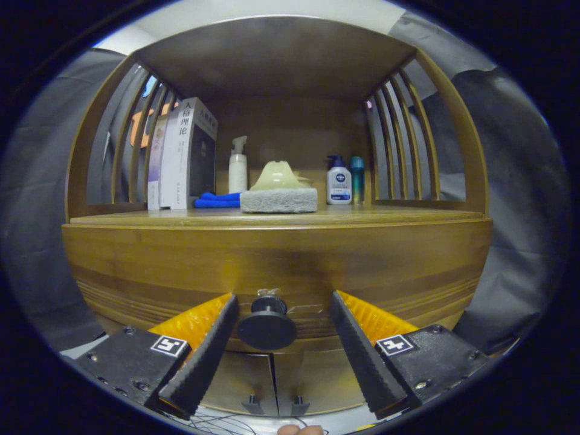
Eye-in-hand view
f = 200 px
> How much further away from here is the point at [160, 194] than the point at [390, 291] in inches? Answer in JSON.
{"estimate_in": 6.6}
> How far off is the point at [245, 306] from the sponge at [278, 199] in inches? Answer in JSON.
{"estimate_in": 4.2}
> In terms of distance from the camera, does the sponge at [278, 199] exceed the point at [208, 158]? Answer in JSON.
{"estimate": false}
